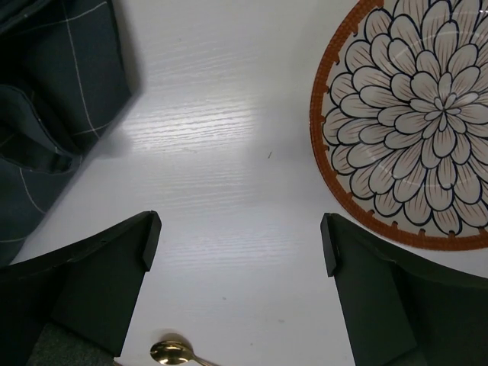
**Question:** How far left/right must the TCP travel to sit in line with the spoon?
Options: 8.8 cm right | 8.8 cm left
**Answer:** 8.8 cm left

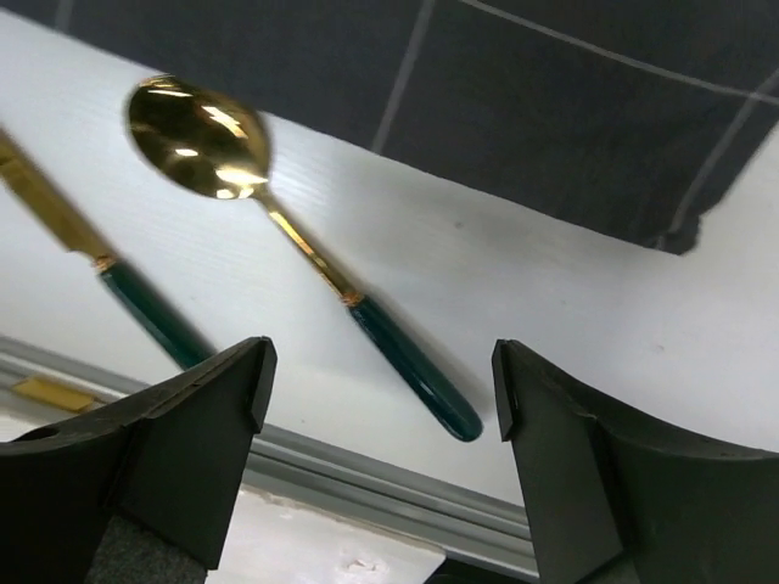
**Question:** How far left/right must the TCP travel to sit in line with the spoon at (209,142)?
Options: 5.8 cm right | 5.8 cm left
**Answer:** 5.8 cm left

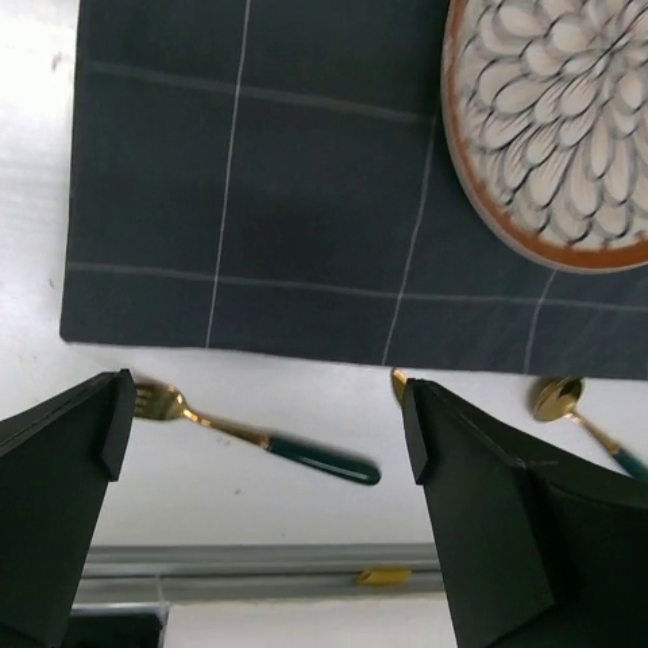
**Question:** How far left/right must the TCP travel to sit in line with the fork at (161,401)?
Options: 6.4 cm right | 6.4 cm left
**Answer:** 6.4 cm left

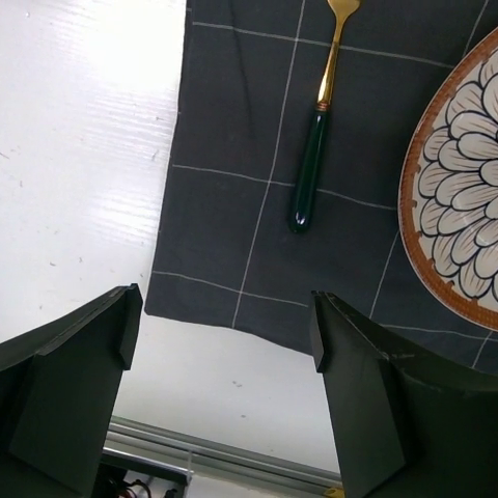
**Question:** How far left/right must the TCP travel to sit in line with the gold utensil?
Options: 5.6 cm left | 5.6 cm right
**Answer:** 5.6 cm right

